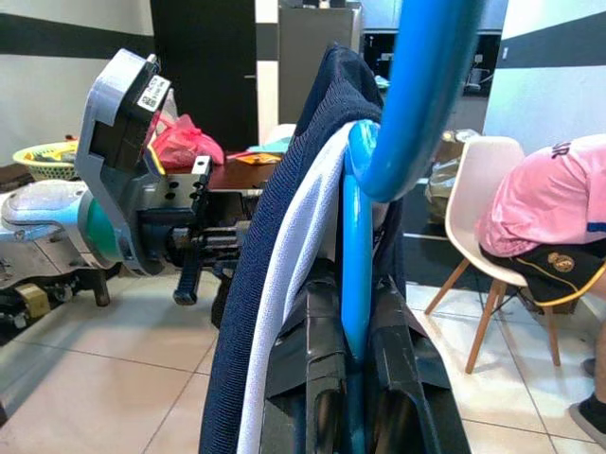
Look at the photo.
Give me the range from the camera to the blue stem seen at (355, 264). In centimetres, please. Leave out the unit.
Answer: 7.8
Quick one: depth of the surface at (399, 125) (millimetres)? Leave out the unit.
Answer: 61
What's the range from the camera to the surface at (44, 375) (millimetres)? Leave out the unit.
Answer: 1139
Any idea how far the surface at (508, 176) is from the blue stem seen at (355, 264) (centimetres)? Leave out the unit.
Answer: 117.3
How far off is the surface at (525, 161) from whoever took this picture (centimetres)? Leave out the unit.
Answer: 106.4
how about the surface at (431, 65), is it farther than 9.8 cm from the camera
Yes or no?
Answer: No
